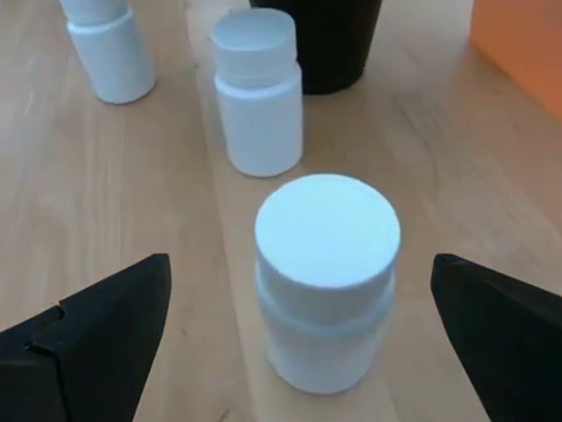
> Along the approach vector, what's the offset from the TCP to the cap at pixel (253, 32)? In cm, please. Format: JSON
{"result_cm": 8.8}
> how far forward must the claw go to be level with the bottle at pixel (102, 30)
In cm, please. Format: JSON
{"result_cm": 15.5}
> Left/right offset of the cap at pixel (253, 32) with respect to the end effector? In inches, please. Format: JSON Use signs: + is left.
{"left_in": 0.5}
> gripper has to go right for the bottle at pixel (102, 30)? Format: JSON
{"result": false}
